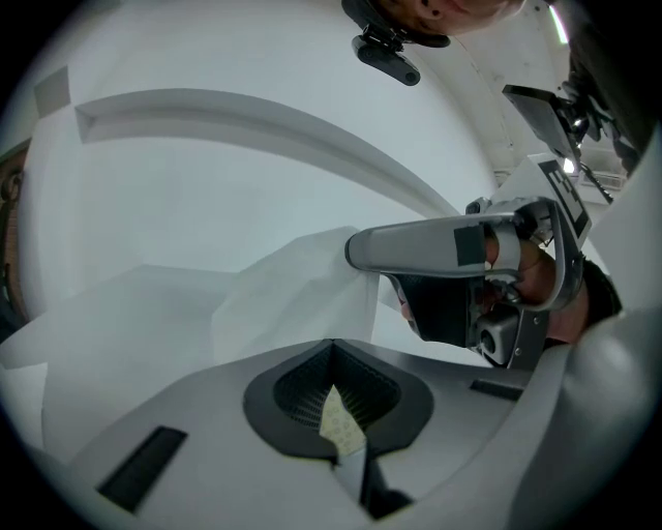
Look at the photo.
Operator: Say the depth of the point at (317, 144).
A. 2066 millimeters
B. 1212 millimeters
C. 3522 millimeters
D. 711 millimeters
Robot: D
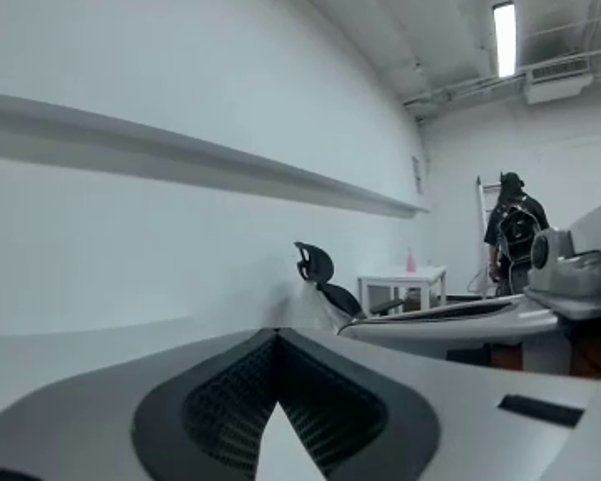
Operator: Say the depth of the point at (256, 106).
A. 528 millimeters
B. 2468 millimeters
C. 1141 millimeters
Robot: C
